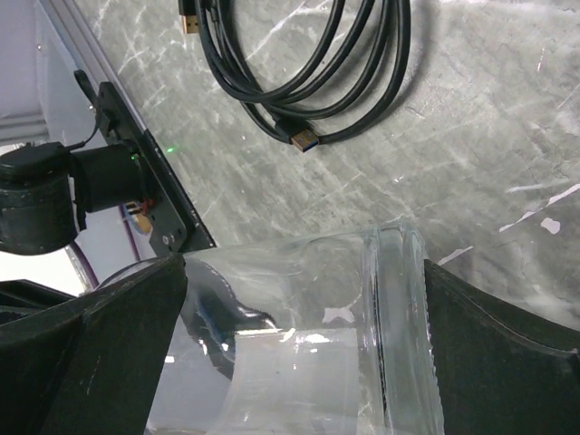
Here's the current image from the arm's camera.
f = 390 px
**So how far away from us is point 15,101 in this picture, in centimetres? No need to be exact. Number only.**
63

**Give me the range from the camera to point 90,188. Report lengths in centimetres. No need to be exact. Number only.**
38

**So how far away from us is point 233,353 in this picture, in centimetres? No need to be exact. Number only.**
16

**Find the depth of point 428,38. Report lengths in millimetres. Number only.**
175

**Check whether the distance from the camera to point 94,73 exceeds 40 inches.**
No.

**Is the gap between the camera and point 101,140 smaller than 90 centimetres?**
Yes.

